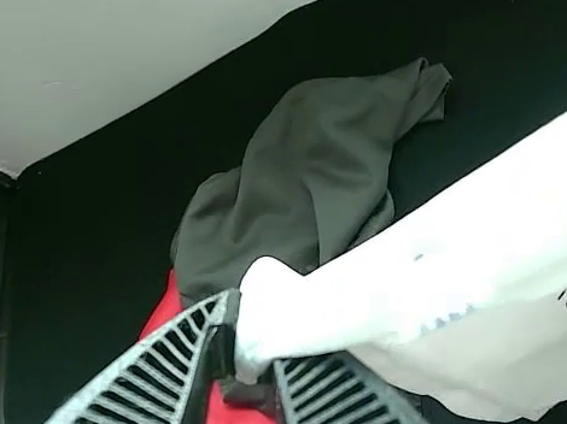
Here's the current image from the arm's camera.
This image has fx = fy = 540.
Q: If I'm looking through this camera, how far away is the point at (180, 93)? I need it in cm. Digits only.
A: 69.6
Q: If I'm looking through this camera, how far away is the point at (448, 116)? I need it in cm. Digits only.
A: 49.3
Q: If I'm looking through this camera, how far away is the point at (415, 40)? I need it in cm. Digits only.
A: 54.5
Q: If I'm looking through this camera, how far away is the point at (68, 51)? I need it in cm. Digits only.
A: 60.3
